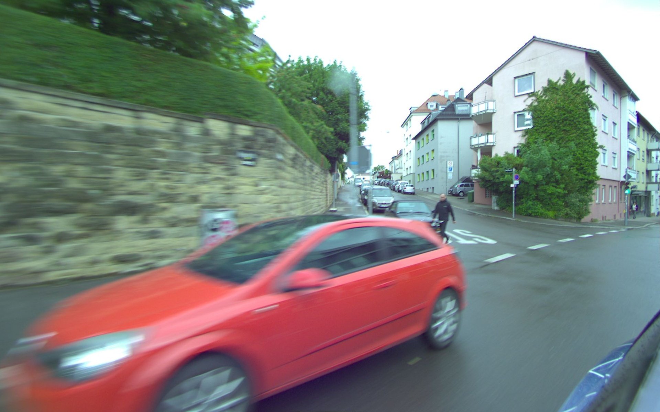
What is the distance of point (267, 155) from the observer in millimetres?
7877

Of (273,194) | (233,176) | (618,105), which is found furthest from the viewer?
(618,105)

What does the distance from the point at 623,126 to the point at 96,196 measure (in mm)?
43232

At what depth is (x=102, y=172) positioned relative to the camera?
5.80 metres

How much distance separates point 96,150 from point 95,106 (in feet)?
2.41

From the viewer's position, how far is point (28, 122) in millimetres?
5247

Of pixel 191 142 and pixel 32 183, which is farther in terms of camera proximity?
pixel 191 142

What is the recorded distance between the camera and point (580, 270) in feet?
24.0

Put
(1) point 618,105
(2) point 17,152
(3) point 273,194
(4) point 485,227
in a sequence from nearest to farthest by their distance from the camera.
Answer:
(2) point 17,152, (3) point 273,194, (4) point 485,227, (1) point 618,105

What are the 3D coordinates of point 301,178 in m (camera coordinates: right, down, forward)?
(-0.85, -0.82, 12.05)

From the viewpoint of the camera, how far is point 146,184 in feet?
20.4

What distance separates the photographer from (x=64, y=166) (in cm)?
549

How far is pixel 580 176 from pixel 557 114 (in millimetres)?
5006

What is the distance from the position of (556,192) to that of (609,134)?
10608mm

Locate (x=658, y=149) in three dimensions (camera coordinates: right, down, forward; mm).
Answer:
(49223, -7515, 50405)

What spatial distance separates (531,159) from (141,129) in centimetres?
2551

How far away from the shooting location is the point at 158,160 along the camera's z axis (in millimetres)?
6400

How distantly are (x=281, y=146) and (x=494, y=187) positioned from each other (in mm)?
24473

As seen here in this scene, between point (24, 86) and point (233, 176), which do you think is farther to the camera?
point (233, 176)

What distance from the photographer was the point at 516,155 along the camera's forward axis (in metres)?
26.1

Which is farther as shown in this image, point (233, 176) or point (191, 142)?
point (233, 176)

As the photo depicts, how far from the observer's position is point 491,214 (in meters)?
24.9

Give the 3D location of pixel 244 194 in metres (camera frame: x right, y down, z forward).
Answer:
(-1.79, -0.17, 7.48)
